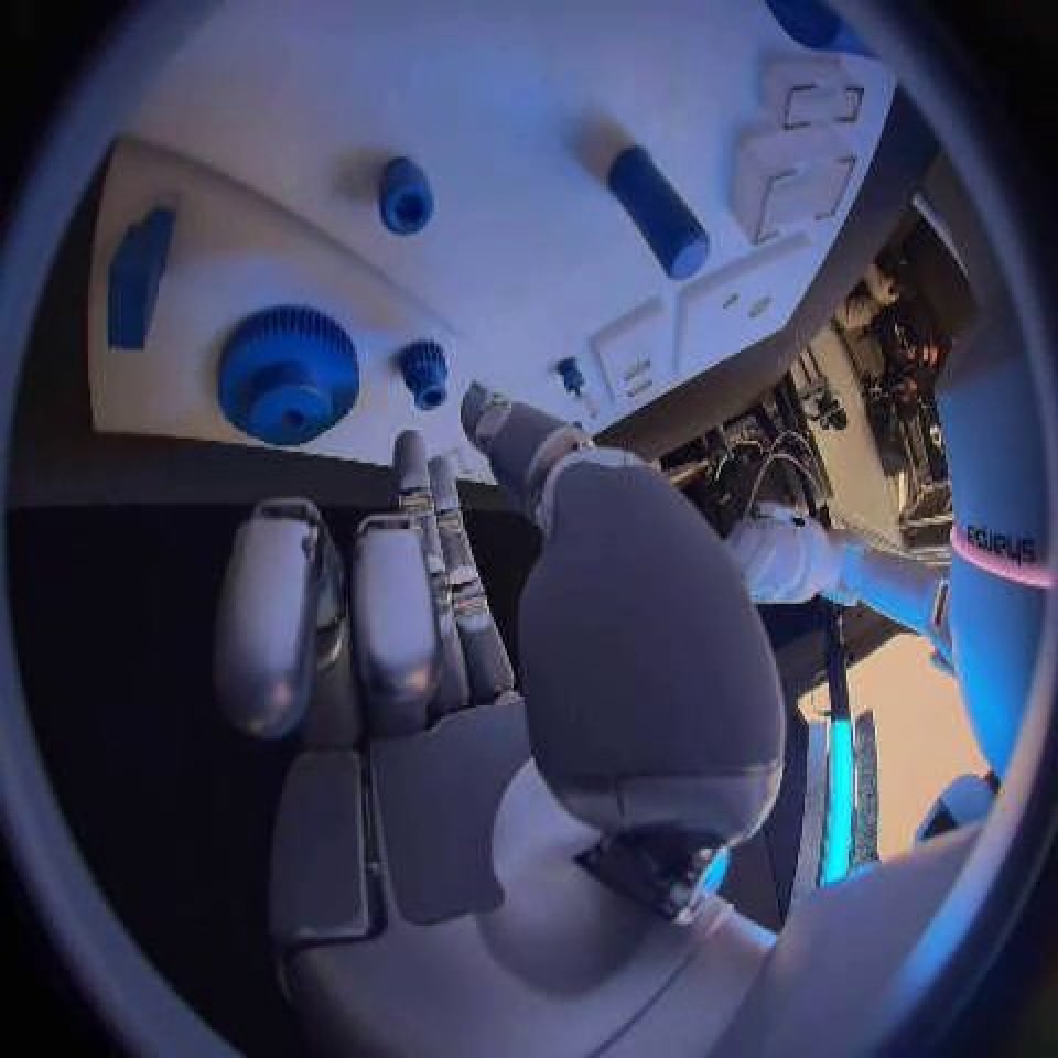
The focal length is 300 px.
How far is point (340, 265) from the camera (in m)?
0.08
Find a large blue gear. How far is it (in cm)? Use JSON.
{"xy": [287, 371], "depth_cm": 8.6}
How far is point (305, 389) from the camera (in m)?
0.09
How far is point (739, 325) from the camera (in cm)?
20.0
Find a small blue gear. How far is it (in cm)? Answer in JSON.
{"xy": [422, 364], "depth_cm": 12.8}
